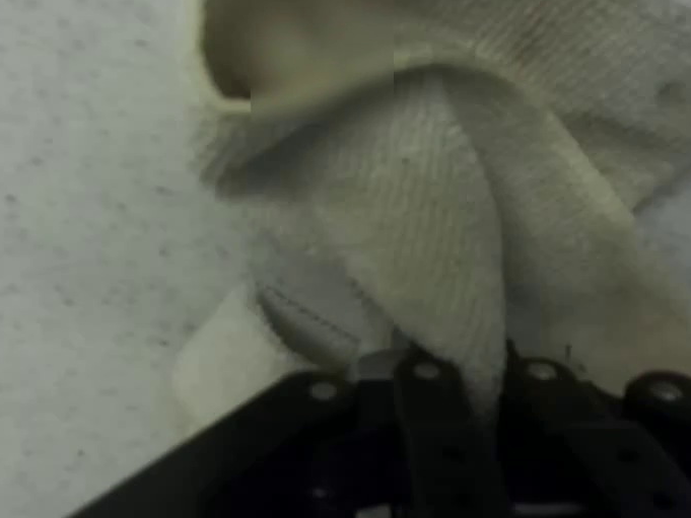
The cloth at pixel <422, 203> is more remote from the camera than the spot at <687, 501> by 5.1 cm.
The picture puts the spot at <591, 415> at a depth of 11.4 cm.
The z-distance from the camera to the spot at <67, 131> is 15.6 cm.
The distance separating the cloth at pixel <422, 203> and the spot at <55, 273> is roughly 9.0 cm.
